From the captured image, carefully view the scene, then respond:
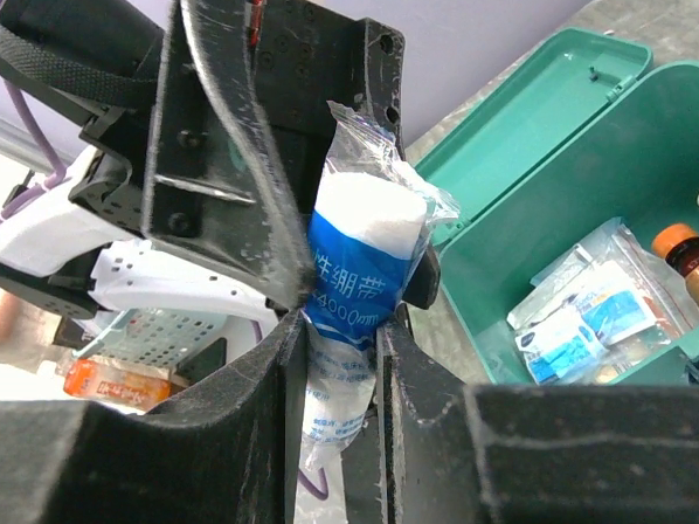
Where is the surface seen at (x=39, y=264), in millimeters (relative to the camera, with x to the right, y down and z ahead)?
(-277, 3, 415)

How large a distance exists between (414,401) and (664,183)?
0.390 metres

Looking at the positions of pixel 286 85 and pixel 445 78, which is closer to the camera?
pixel 286 85

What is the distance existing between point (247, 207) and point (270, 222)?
0.015m

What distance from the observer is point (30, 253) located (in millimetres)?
399

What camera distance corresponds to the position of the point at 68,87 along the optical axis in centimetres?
20.5

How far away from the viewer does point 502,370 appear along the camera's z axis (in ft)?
1.024

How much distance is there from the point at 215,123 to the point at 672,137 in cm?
33.8

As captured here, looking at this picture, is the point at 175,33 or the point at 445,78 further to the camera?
the point at 445,78

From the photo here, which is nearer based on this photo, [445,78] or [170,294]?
[170,294]

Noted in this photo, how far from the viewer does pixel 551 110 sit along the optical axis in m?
0.417

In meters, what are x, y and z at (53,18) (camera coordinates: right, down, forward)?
(-0.124, -0.102, 0.194)

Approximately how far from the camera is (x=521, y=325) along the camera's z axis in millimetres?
360

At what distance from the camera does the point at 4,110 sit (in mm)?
617

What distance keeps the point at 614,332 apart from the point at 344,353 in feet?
0.766

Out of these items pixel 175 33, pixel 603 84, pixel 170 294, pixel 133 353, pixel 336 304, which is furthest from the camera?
pixel 133 353

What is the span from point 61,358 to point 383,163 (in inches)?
36.79

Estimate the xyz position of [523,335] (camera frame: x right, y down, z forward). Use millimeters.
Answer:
(130, 55, 340)

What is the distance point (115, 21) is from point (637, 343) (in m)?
0.335

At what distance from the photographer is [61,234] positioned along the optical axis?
1.191 ft

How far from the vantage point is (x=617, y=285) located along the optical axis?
293 mm

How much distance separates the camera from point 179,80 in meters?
0.153

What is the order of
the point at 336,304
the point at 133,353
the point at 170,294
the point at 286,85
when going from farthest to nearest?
the point at 133,353
the point at 170,294
the point at 286,85
the point at 336,304
